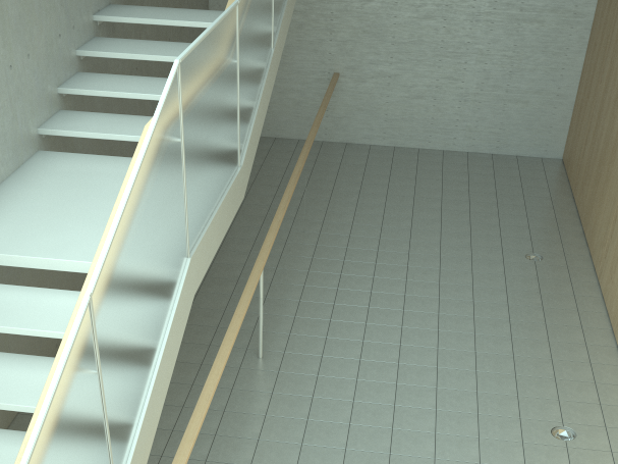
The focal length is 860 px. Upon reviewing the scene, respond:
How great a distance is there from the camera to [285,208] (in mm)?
7987

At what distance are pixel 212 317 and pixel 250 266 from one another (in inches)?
44.6

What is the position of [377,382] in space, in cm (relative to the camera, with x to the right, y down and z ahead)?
(56, 118, 700)

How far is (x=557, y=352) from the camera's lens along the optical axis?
24.9 feet

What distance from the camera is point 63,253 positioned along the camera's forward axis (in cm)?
521

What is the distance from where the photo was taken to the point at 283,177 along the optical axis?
11.3 metres

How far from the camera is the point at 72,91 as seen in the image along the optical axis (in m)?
7.20

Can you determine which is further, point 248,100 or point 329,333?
point 329,333

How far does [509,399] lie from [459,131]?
6082 mm

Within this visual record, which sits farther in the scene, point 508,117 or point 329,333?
point 508,117

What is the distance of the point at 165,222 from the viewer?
454 cm

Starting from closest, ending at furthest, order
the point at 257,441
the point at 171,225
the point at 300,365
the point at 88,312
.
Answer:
the point at 88,312 < the point at 171,225 < the point at 257,441 < the point at 300,365

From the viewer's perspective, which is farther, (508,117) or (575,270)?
(508,117)

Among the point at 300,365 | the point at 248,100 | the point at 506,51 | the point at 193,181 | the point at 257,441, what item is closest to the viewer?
the point at 193,181

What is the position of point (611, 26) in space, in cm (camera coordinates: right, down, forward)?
(325, -208, 1053)

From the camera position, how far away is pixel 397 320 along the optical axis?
26.2ft

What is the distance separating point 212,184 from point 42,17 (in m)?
2.21

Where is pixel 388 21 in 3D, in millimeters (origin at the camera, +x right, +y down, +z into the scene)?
(970, -2442, 12028)

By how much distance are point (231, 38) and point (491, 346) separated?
133 inches

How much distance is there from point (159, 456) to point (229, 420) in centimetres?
67

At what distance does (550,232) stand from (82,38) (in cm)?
525

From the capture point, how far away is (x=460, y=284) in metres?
8.75

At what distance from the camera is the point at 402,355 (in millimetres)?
7428
